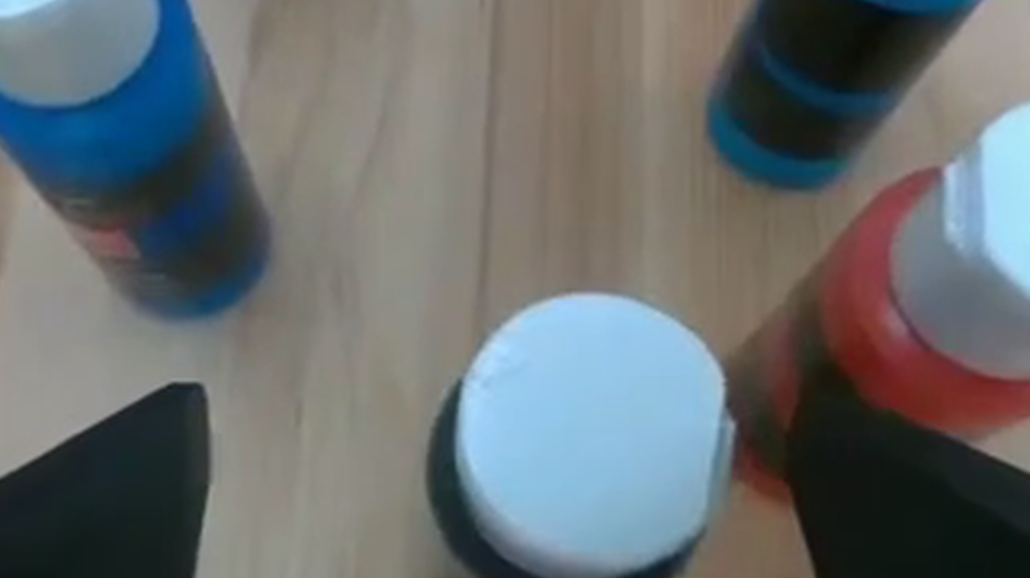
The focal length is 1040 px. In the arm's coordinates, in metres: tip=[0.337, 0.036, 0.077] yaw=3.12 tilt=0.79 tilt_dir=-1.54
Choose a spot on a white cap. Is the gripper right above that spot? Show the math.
White cap: at (585, 451)
Where the gripper would land: (527, 432)
Offset right in the picture ≈ 0.005 m
Offset up in the picture ≈ -0.004 m
Picture right, in the arm's axes = (cos(yaw), sin(yaw)) = (cos(3.12), sin(3.12)) = (-1.000, 0.022)
Picture up, in the arm's axes = (-sin(yaw), cos(yaw)) = (-0.022, -1.000)
Move = offset right × picture right + offset up × picture up = 0.005 × (-1.000, 0.022) + (-0.004) × (-0.022, -1.000) = (-0.005, 0.004) m
Goal = tip + move = (0.337, 0.036) + (-0.005, 0.004) = (0.332, 0.040) m
Length of the move = √((-0.005)² + 0.004²) = 0.006 m
Lined up (within 0.02 m)? 0.006 < 0.02, so yes
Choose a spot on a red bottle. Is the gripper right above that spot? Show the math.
Red bottle: at (986, 290)
Where the gripper would land: (527, 432)
Offset right in the picture ≈ 0.050 m
Offset up in the picture ≈ 0.014 m
Picture right, in the arm's axes = (cos(yaw), sin(yaw)) = (cos(3.12), sin(3.12)) = (-1.000, 0.022)
Picture up, in the arm's axes = (-sin(yaw), cos(yaw)) = (-0.022, -1.000)
Move = offset right × picture right + offset up × picture up = 0.050 × (-1.000, 0.022) + 0.014 × (-0.022, -1.000) = (-0.050, -0.013) m
Goal = tip + move = (0.337, 0.036) + (-0.050, -0.013) = (0.287, 0.023) m
Length of the move = √((-0.050)² + (-0.013)²) = 0.052 m
Lined up (within 0.02 m)? 0.052 ≥ 0.02, so no
